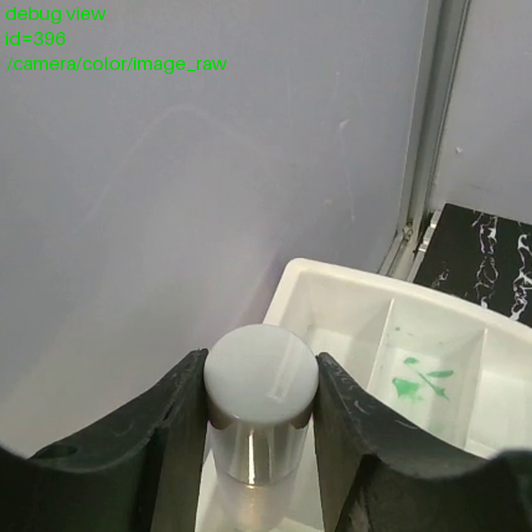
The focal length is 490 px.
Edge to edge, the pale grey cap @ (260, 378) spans 3.0 centimetres.
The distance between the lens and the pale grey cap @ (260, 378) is 12.5 centimetres.
